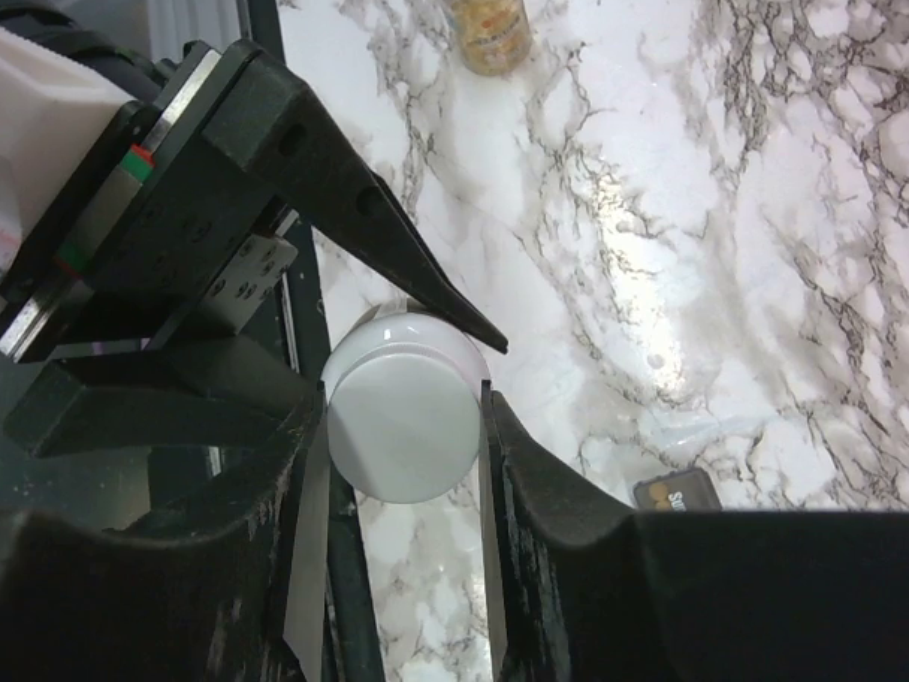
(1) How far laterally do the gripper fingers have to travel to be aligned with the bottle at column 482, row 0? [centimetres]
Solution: right by 3.7
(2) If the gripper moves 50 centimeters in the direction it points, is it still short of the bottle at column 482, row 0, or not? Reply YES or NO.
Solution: NO
